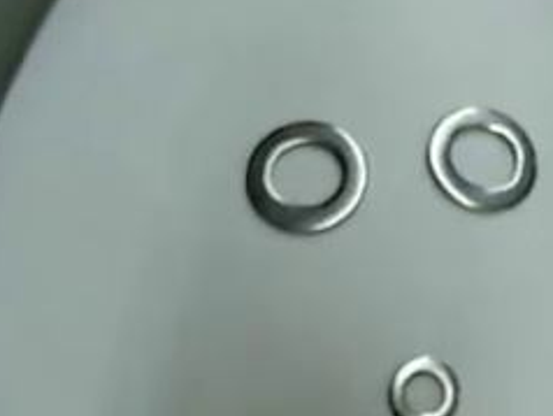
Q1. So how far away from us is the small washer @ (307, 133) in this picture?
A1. Close to 14.9 cm.

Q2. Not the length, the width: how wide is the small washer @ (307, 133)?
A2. About 3.5 cm.

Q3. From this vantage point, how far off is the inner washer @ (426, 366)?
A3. Depth: 13.0 cm.

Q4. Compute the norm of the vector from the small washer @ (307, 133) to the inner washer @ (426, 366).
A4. Close to 7.8 cm.

